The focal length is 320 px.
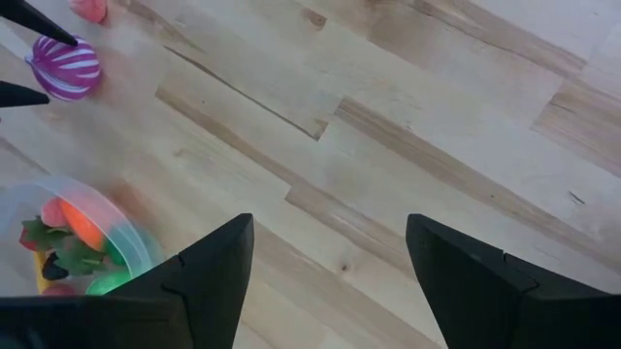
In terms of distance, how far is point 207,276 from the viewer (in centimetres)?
6.5

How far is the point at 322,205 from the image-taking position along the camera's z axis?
26.4 cm

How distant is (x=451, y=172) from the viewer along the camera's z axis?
0.788 ft

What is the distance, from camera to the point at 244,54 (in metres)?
0.270

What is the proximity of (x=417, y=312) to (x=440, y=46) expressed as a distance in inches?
8.23

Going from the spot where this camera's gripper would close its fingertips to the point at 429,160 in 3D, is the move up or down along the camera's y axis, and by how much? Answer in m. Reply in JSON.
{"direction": "up", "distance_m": 0.029}

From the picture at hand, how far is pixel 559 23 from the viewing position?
218 millimetres

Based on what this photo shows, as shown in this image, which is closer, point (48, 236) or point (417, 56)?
point (417, 56)

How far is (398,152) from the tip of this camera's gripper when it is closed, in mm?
155

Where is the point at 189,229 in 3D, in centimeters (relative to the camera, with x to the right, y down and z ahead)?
(-11.2, 5.2, 29.5)

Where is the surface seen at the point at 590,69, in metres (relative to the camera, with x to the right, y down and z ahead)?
(0.194, -0.072, 0.216)

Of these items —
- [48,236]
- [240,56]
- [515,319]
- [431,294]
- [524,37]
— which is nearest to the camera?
[515,319]

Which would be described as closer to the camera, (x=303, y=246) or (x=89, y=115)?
(x=303, y=246)

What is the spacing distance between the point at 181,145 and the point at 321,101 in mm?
135

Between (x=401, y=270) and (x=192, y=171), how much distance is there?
0.201m

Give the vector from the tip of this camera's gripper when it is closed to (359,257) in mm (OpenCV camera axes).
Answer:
(30, 51, 151)

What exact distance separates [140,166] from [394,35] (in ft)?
0.839

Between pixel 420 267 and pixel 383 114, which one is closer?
pixel 420 267

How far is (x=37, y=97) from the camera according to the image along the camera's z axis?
0.270 meters

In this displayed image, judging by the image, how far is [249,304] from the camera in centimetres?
28.6

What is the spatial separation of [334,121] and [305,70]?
0.160 ft

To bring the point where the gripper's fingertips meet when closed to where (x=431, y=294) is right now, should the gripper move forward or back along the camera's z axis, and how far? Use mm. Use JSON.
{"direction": "back", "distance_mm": 17}

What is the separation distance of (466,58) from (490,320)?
21.6 cm

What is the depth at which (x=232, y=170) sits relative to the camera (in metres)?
0.280

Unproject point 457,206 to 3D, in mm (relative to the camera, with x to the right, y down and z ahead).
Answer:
(113, 25, 241)

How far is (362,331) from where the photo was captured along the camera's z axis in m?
0.265

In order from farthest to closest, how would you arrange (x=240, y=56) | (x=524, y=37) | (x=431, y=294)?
(x=240, y=56), (x=524, y=37), (x=431, y=294)
